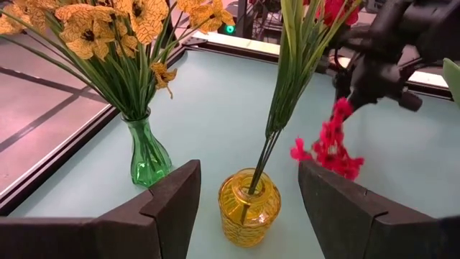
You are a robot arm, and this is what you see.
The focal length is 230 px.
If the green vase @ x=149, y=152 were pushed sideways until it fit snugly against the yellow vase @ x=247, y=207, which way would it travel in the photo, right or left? right
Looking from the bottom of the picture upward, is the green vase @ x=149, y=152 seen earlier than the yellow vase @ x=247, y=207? no
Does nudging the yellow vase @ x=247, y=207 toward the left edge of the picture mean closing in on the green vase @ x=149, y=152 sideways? yes
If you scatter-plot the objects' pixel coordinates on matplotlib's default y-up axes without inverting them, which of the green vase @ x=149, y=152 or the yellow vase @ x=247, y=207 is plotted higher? the yellow vase
